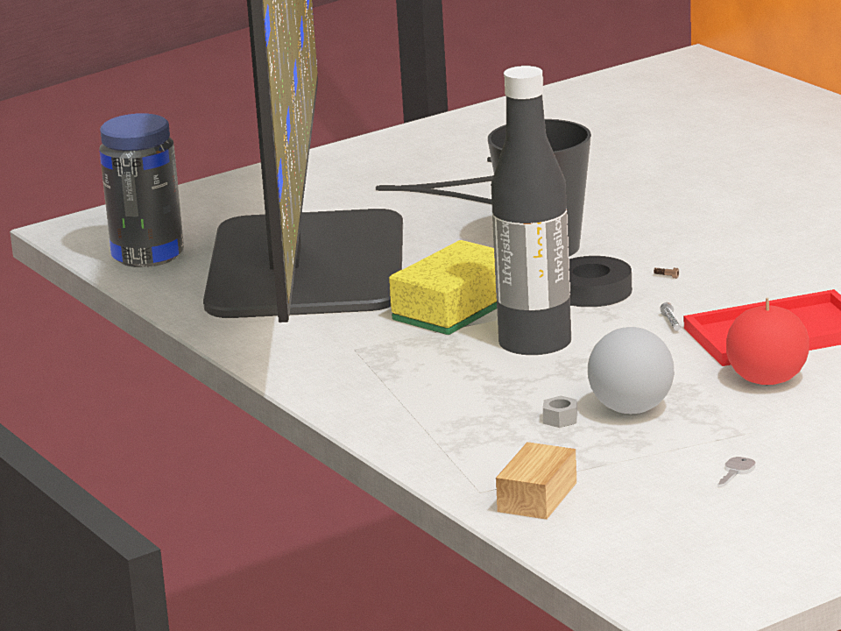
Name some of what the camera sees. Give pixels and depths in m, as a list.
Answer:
- bolt (668, 313): 2.230 m
- sponge (446, 288): 2.220 m

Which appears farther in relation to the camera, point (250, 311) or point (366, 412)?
point (250, 311)

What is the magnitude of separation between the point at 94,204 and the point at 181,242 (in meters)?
2.130

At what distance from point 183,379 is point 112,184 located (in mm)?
1485

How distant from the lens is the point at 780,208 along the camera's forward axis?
2455mm

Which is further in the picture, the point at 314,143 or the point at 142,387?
the point at 314,143

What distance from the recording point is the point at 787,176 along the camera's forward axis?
8.292 feet

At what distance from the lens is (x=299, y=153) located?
2.301 meters

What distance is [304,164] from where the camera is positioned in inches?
92.97

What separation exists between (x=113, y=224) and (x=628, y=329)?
21.99 inches

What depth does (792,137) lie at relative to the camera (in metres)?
2.625

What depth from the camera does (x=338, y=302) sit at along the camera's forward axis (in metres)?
2.287

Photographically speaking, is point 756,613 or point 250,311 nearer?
point 756,613

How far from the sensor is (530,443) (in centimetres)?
197.7

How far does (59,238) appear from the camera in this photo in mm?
2488

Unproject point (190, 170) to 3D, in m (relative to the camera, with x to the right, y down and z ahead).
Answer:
(-0.396, -0.250, 4.650)

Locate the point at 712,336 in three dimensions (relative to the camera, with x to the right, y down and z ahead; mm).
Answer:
(236, 17, 2174)

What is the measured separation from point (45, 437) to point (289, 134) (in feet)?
5.213
